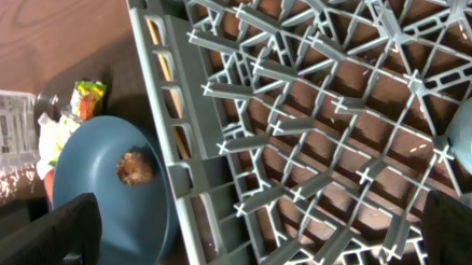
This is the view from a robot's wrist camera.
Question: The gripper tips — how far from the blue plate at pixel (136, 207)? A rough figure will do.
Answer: Estimated at 409mm.

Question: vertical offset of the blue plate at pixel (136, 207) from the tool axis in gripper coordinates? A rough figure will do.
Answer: Move 250mm down.

